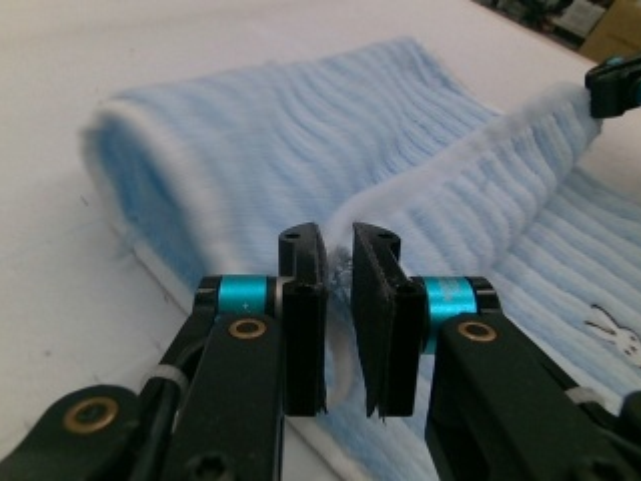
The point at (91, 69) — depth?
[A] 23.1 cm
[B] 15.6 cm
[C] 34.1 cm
[A] 23.1 cm
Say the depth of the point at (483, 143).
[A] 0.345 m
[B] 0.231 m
[B] 0.231 m
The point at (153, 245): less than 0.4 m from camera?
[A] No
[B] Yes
[B] Yes
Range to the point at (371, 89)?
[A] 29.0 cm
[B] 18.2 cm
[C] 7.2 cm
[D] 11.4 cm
[A] 29.0 cm
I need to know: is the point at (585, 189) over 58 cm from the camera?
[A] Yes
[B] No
[B] No
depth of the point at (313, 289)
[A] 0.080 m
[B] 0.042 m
[A] 0.080 m
